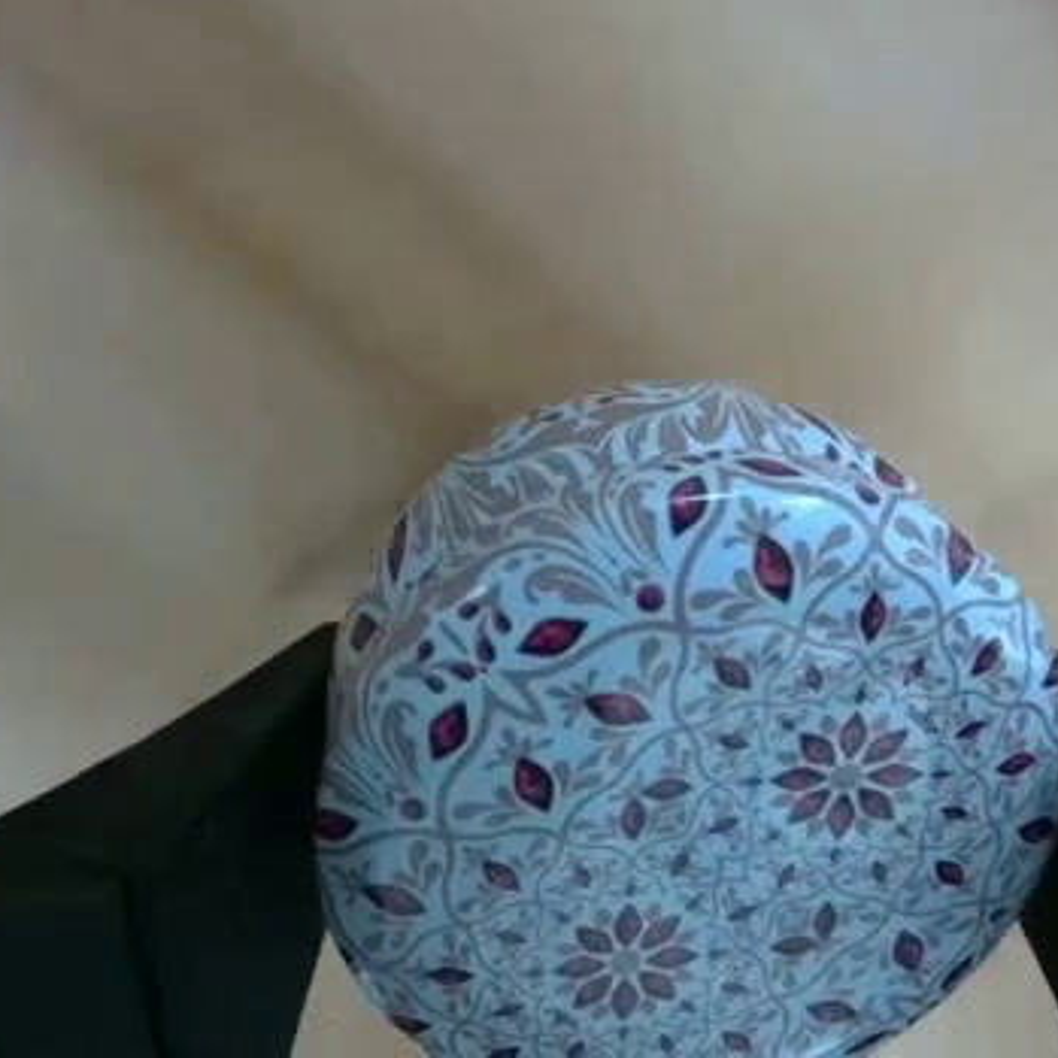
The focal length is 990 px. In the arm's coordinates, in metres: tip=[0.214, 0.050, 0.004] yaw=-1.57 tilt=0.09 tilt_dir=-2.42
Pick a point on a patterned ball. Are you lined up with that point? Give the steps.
Patterned ball: pixel (698, 750)
Going straight down, the gripper lands at: (679, 679)
Offset right in the image: about -0.003 m
Offset up in the image: about 0.014 m, ignoring height (the point only appears below the landing spot because of the viewpoint)
Image right, in the arm's axes = (cos(yaw), sin(yaw)) = (cos(-1.57), sin(-1.57)) = (0.001, -1.000)
Image up, in the arm's axes = (-sin(yaw), cos(yaw)) = (1.000, 0.001)
Move = offset right * image right + offset up * image up = -0.003 * (0.001, -1.000) + 0.014 * (1.000, 0.001) = (0.014, 0.003) m
New position = tip + move = (0.214, 0.050) + (0.014, 0.003) = (0.228, 0.053) m
Distance to move = sqrt(0.014^2 + 0.003^2) = 0.014 m
Lined up (within 0.02 m)? 0.014 < 0.02, so yes
